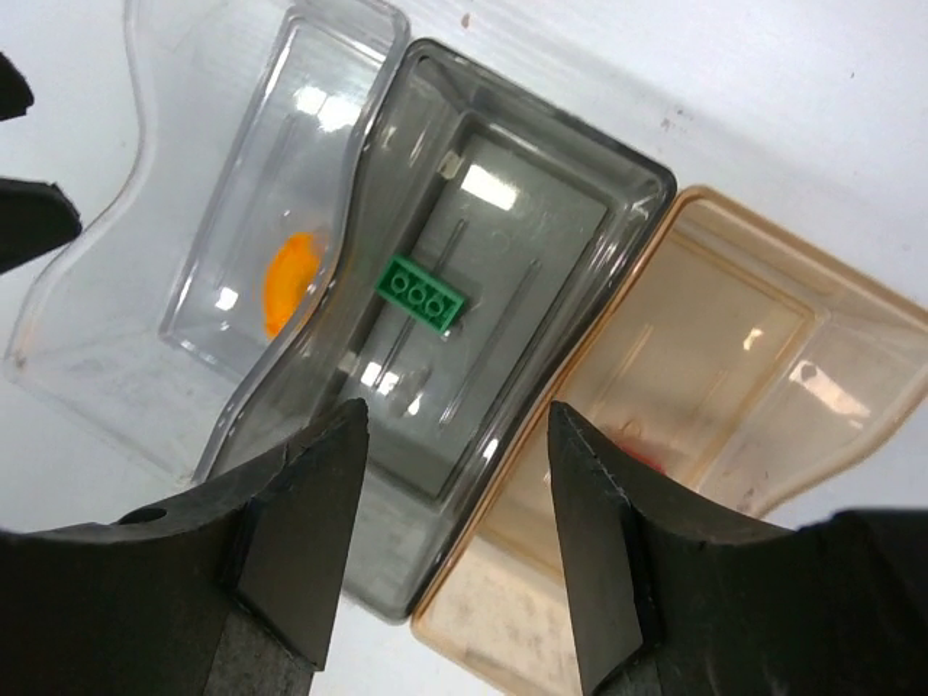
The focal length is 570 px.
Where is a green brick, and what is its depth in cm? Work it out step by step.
Location: (422, 295)
Edge pixels: (386, 270), (456, 318)
Apparent span = √((456 − 386)² + (318 − 270)²) = 85 px
Actual span ≈ 3.3 cm
Distance from the camera = focal length × actual span / apparent span = 570 × 3.3 / 85 = 22.1 cm
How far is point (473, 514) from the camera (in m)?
0.18
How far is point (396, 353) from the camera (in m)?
0.23
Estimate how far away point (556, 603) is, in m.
0.23
